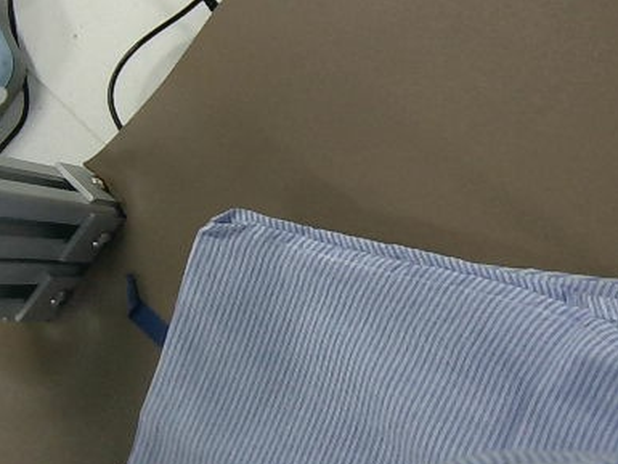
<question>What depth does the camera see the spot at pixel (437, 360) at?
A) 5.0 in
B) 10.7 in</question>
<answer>B</answer>
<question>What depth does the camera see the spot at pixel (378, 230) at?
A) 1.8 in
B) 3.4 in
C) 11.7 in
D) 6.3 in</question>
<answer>C</answer>
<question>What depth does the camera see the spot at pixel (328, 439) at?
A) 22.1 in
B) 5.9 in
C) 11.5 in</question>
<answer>C</answer>
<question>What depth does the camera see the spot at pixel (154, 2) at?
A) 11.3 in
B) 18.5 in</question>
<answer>B</answer>
